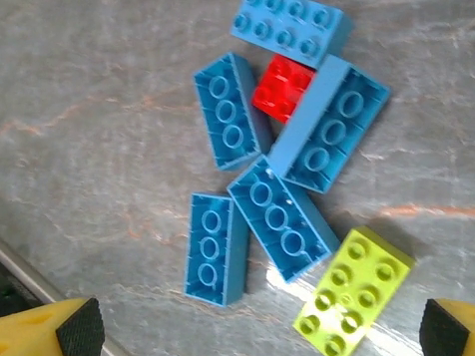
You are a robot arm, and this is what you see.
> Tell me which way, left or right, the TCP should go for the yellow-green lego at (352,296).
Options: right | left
right
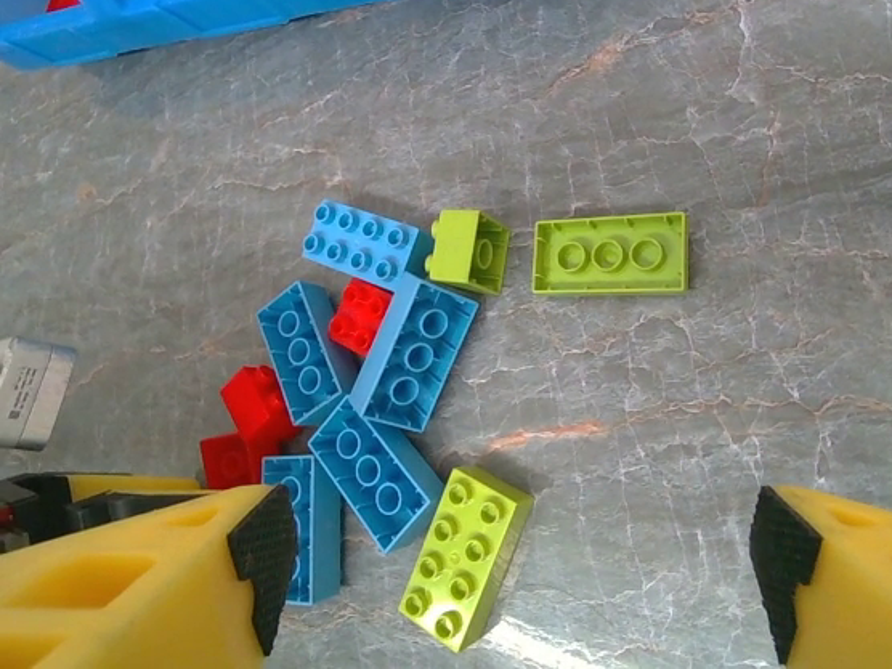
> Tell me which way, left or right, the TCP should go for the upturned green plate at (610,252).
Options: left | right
right
